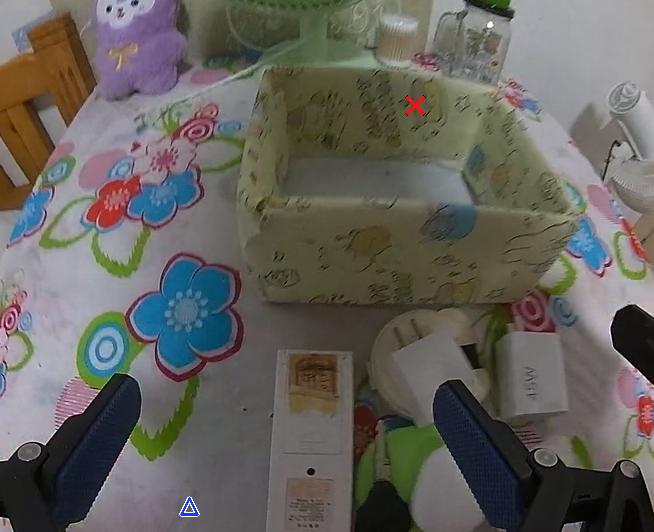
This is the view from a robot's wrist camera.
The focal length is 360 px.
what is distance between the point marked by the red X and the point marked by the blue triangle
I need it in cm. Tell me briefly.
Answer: approx 33.0 centimetres
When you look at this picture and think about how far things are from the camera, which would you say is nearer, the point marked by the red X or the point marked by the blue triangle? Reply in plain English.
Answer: The point marked by the blue triangle, by the look of it.
